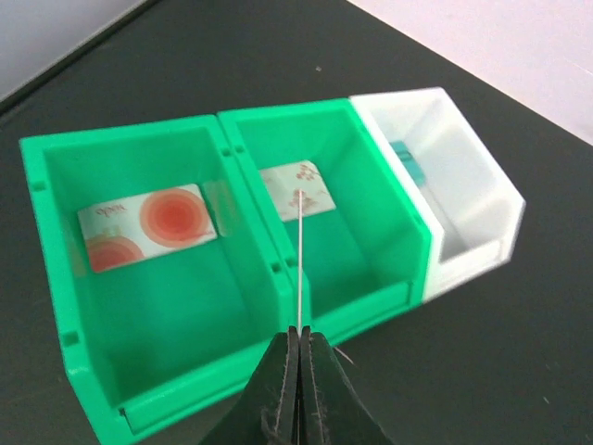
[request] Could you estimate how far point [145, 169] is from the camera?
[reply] roughly 0.267 metres
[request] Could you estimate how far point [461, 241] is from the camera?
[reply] roughly 0.376 metres
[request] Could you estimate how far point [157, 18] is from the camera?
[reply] roughly 0.404 metres
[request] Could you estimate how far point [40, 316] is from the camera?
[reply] roughly 0.240 metres
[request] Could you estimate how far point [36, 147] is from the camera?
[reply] roughly 0.211 metres
